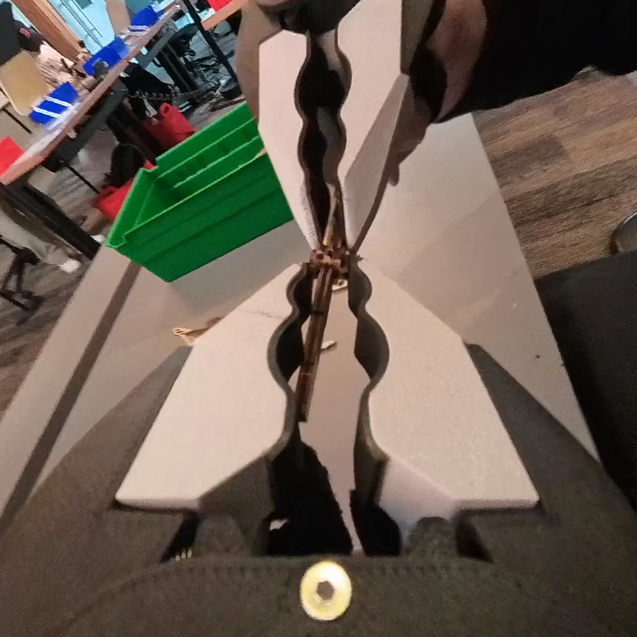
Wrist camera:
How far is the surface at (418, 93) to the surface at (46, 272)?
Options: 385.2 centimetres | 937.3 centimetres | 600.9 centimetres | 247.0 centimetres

385.2 centimetres

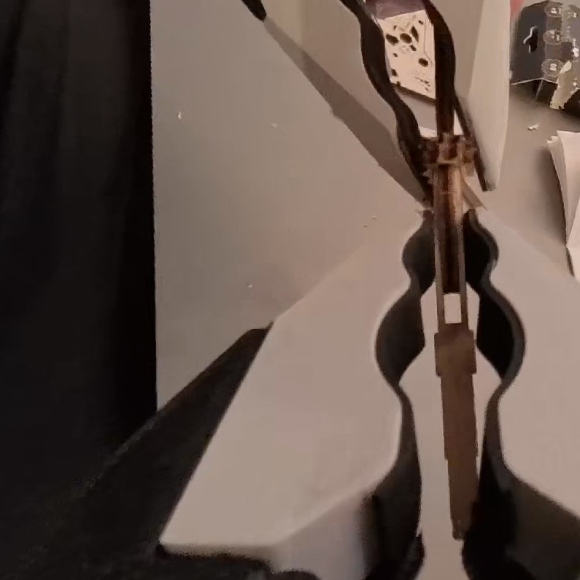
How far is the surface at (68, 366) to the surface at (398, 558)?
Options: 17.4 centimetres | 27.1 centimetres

17.4 centimetres

